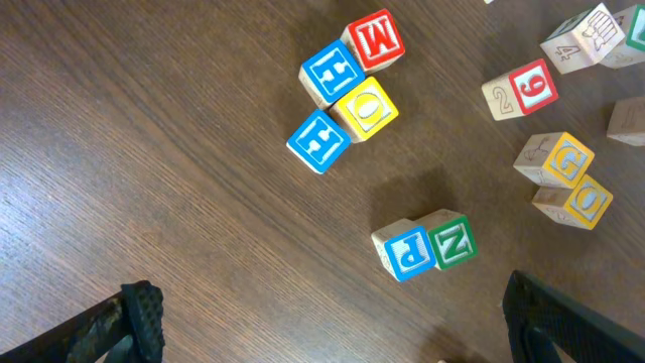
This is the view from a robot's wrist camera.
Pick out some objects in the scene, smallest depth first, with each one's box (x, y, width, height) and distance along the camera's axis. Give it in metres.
wooden letter block: [298, 40, 67, 69], 0.203 m
wooden letter block: [286, 110, 65, 64], 0.205 m
wooden letter block: [341, 9, 64, 65], 0.206 m
wooden letter block: [330, 77, 69, 66], 0.208 m
wooden letter block: [372, 219, 64, 63], 0.216 m
wooden letter block: [416, 210, 62, 60], 0.220 m
wooden letter block: [482, 59, 76, 62], 0.221 m
wooden letter block: [540, 3, 85, 71], 0.225 m
wooden letter block: [513, 132, 82, 57], 0.226 m
wooden letter block: [532, 174, 81, 56], 0.232 m

